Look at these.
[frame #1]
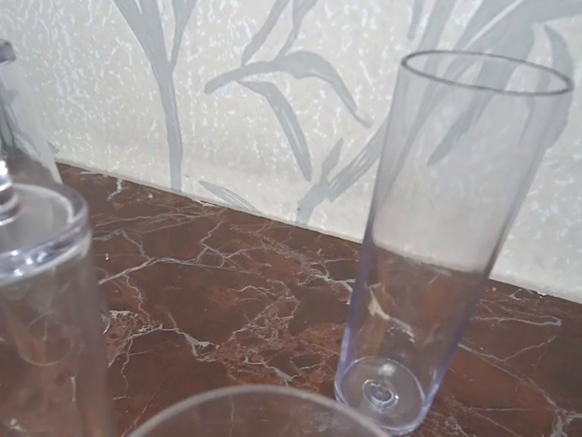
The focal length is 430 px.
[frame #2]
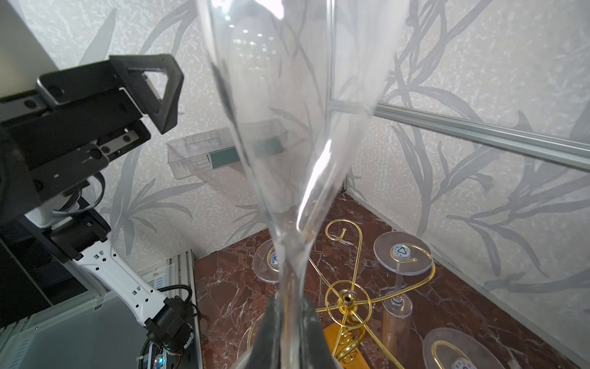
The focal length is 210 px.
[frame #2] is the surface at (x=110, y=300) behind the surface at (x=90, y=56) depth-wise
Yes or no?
Yes
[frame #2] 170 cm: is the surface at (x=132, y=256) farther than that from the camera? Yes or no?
No
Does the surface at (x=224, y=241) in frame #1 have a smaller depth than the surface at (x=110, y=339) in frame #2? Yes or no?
Yes
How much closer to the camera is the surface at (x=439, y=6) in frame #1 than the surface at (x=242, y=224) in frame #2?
44.6 cm
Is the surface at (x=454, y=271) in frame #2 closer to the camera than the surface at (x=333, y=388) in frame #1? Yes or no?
No
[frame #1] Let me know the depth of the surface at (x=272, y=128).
~55.9 cm
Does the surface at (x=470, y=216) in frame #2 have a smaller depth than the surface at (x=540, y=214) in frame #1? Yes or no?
No
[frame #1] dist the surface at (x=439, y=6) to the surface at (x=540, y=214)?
~21.8 cm
